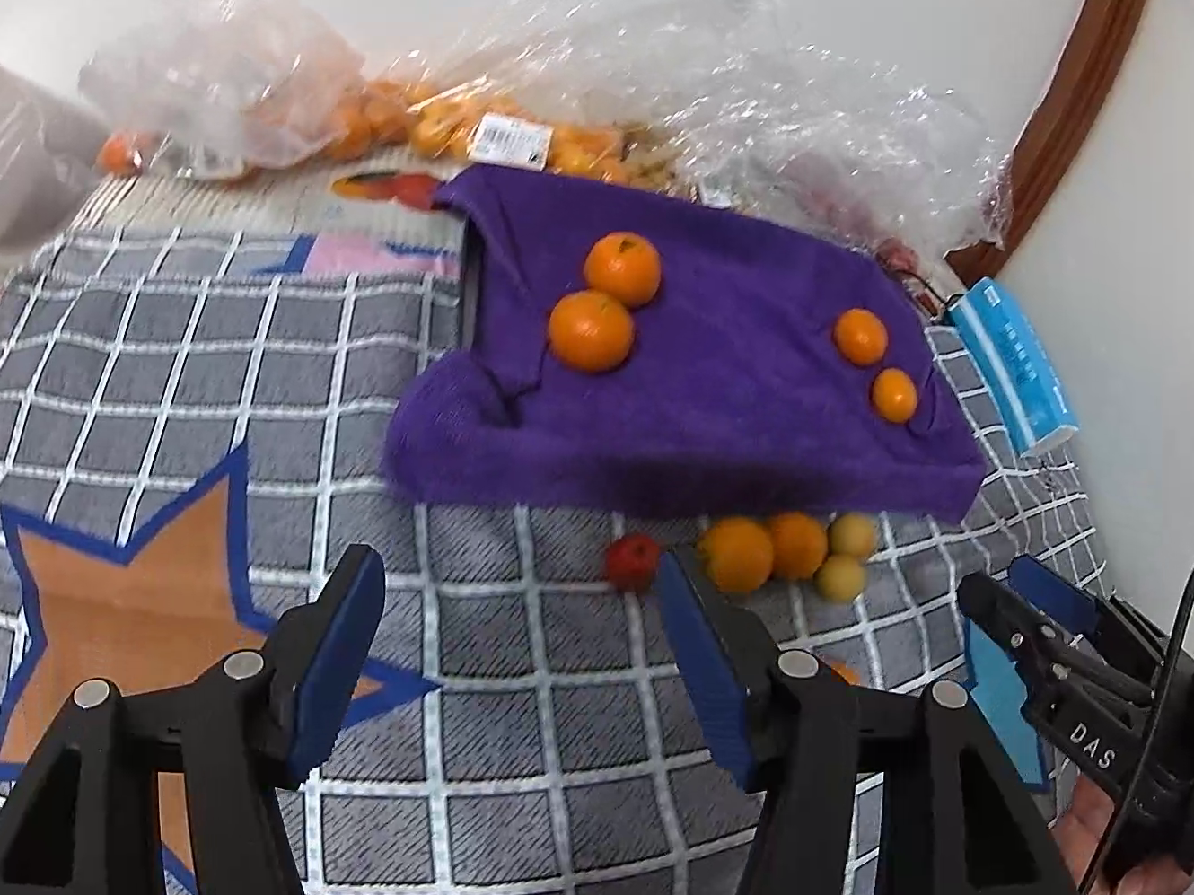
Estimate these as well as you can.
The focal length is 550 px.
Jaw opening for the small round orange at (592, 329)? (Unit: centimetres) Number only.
4.2

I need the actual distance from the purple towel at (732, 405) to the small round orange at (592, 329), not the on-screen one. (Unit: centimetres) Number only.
9.2

